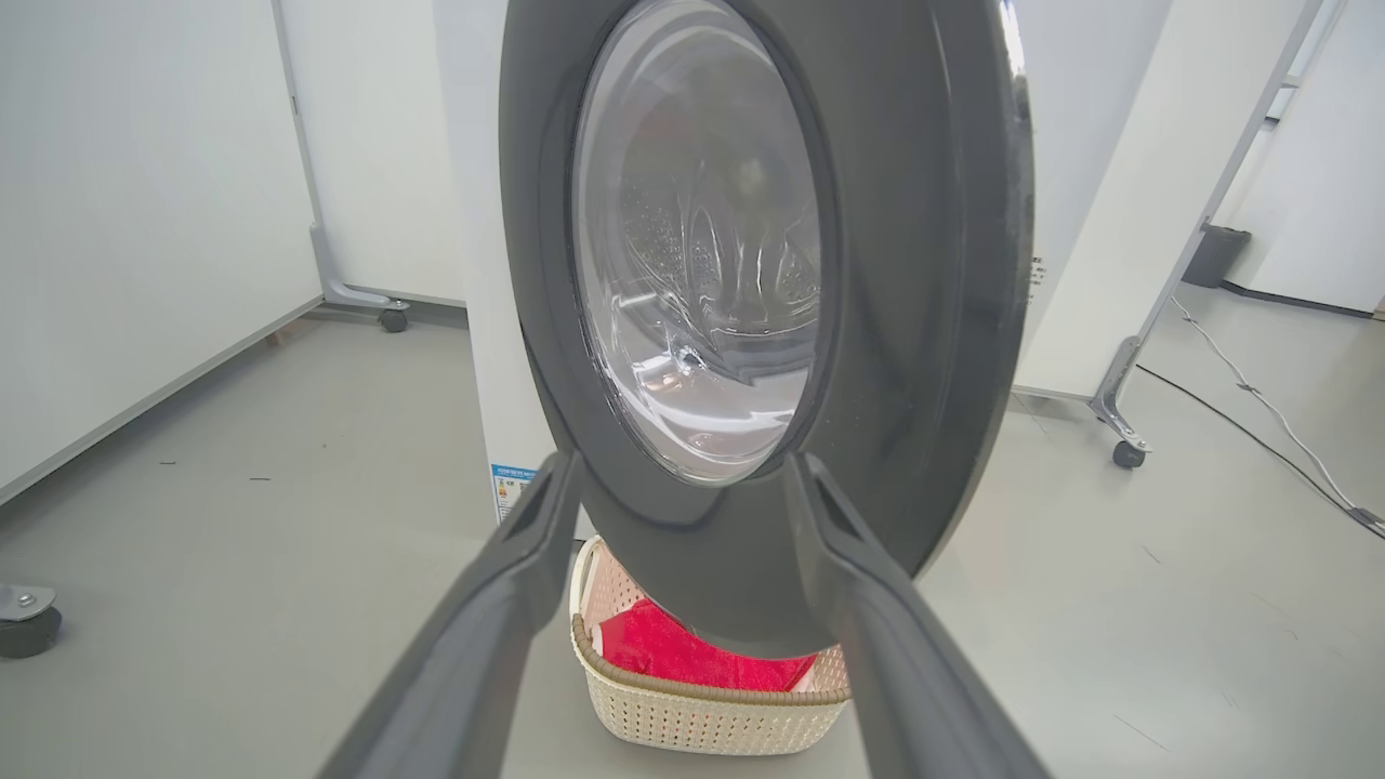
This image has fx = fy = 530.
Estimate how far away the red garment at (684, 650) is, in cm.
50.9
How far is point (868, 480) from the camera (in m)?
0.185
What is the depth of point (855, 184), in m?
0.168
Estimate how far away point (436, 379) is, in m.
1.083
